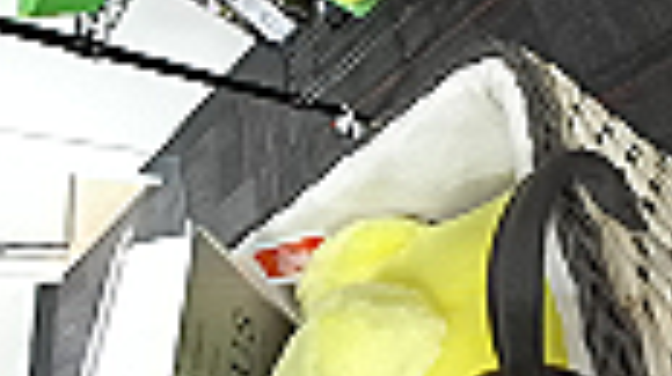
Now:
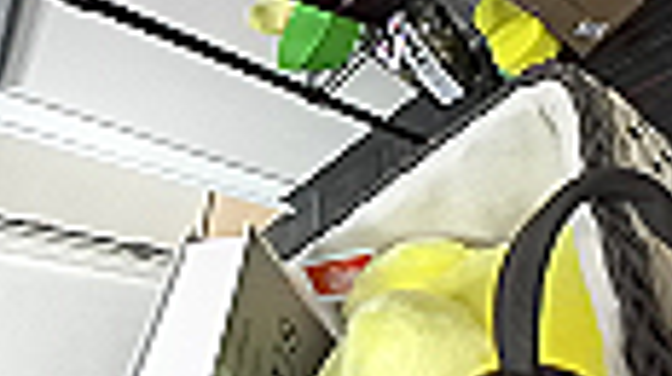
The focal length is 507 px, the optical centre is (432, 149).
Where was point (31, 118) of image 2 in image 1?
out of view
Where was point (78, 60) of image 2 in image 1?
out of view
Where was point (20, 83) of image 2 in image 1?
out of view
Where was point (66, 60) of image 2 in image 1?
out of view
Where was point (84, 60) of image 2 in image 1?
out of view
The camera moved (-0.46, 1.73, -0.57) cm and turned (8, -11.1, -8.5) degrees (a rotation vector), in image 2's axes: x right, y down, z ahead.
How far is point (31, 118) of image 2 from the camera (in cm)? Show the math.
Match in image 1: out of view, so can't triangulate
Depth by eye: about 94.2 cm
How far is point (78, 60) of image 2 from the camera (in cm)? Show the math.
Match in image 1: out of view, so can't triangulate
Depth by eye: about 83.2 cm
